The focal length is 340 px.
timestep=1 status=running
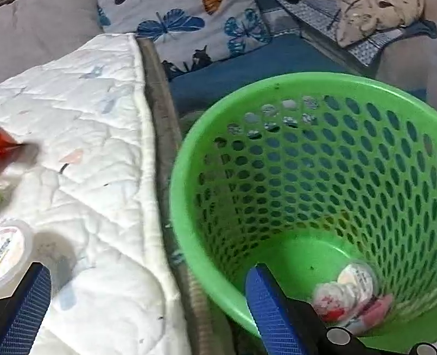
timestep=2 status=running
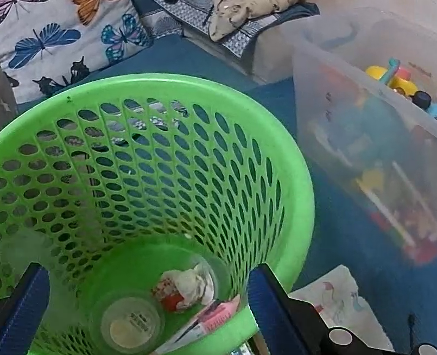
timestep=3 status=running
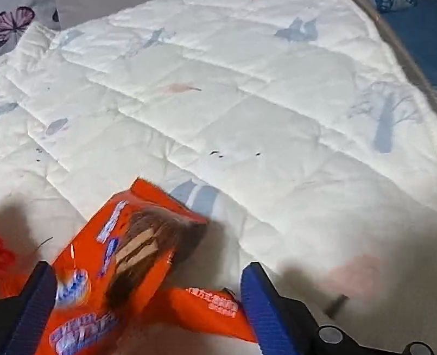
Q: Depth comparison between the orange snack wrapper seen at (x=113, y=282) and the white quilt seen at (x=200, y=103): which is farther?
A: The white quilt
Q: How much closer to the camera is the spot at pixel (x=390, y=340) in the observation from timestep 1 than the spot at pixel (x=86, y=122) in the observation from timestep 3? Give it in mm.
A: 101 millimetres
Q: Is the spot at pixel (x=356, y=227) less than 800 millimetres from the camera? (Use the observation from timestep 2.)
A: Yes
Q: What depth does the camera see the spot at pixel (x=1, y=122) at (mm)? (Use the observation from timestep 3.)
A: ~291 millimetres
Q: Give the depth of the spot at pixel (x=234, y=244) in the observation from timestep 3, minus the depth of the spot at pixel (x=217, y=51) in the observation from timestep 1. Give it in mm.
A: -967 millimetres
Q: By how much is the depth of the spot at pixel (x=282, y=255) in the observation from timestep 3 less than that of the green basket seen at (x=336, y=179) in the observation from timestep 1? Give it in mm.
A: 239 millimetres
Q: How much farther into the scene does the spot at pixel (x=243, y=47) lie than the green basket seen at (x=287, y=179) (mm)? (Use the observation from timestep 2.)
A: ~588 millimetres
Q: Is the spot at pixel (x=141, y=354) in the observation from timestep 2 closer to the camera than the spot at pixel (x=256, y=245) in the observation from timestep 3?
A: No
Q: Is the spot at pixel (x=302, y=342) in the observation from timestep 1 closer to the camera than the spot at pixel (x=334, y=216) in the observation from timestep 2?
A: Yes
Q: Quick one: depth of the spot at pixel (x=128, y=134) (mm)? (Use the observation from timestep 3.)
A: ~232 millimetres
